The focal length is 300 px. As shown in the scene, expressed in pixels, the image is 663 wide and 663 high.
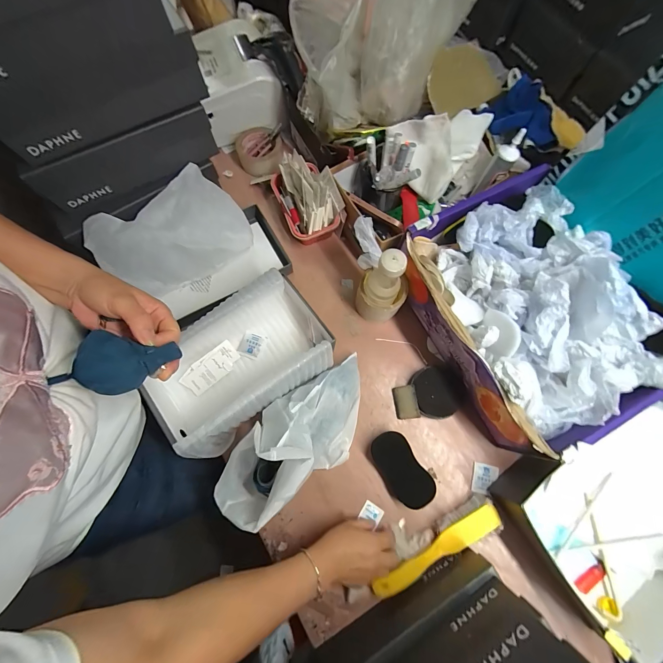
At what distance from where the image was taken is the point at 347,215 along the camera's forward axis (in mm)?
582

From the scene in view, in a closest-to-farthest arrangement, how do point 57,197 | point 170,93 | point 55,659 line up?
1. point 55,659
2. point 170,93
3. point 57,197

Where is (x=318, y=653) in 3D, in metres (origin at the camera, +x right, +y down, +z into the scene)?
(-0.024, 0.607, 0.569)

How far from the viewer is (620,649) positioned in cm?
39.2

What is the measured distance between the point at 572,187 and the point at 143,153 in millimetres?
725

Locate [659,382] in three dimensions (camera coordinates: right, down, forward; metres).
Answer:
(0.463, 0.073, 0.427)

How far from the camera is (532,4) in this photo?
23.00 inches

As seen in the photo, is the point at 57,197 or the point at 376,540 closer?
the point at 376,540

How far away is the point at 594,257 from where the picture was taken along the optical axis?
1.396 feet

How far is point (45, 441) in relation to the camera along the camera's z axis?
0.233 metres

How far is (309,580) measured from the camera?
14.72 inches

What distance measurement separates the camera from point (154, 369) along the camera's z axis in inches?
12.14

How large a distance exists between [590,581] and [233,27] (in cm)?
119.0

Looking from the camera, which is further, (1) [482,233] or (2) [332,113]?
(2) [332,113]

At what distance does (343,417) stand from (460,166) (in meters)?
0.546

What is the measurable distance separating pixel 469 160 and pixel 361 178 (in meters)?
0.216

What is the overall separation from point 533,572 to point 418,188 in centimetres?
70.6

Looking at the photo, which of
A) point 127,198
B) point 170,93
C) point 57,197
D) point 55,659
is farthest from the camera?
point 127,198

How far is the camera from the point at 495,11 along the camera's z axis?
23.24 inches

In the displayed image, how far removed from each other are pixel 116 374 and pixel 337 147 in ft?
1.708

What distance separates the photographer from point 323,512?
50.8cm

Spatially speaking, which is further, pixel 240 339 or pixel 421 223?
pixel 240 339

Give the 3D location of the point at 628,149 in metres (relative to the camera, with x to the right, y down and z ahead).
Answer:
(0.425, -0.261, 0.433)
